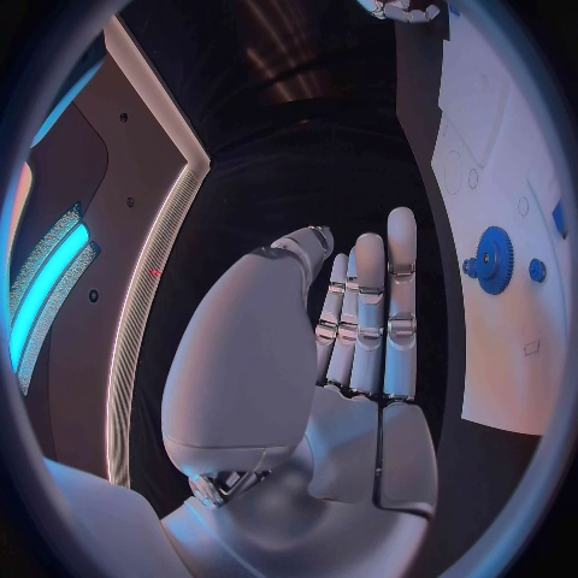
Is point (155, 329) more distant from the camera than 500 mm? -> Yes.
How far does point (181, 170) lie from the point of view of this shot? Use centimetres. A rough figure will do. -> 145 cm, roughly.
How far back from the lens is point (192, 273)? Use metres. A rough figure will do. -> Point (192, 273) sits about 1.01 m away.
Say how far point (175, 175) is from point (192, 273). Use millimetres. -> Estimated: 1200 mm.
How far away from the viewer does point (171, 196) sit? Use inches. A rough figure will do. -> Its depth is about 52 in.
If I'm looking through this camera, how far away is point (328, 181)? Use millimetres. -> About 768 mm.
